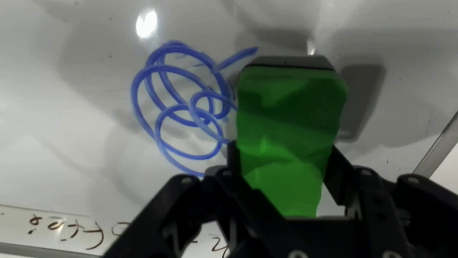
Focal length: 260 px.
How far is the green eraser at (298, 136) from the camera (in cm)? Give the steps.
Actual span: about 5.3 cm
Edges: (237, 135), (335, 137)
Span in the image = sqrt((335 - 237)^2 + (137 - 135)^2) = 98 px
Depth = focal length * actual span / span in the image = 260 * 5.3 / 98 = 14.1 cm
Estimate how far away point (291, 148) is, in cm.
14.6
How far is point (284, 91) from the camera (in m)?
0.133
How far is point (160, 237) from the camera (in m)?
0.084
